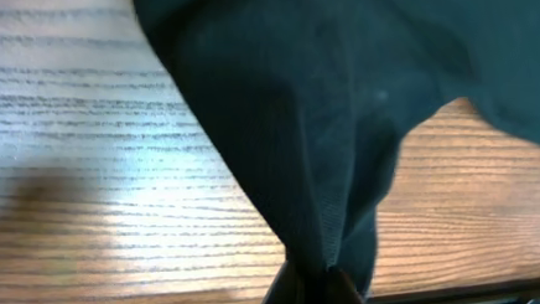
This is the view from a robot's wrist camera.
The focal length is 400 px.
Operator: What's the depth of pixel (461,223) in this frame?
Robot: ~312 mm
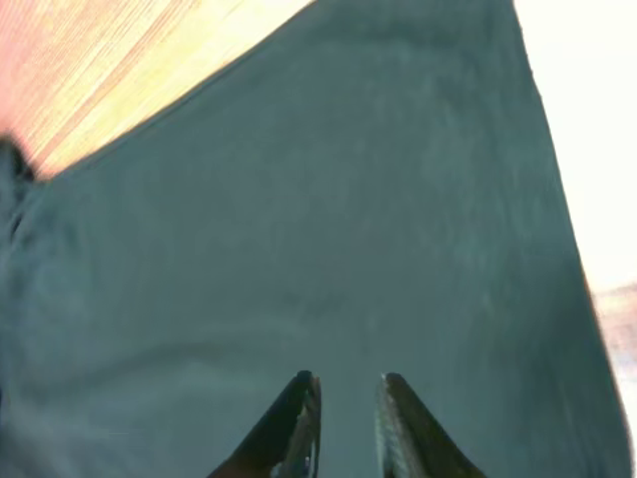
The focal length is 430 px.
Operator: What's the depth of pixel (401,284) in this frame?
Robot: ~207 mm
